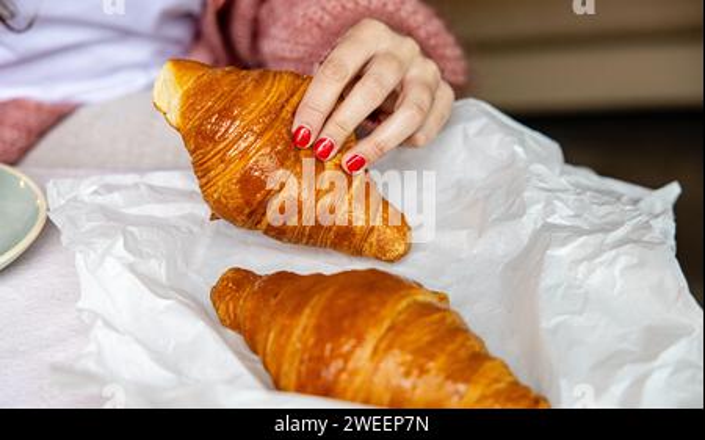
Let me know the depth of the croissant at pixel (365, 340). 51.3 centimeters
is the spot at pixel (611, 307) further away than 80 centimeters from cam
(yes/no) No
What's the range from the camera to the spot at pixel (285, 229)? 62.1 centimeters
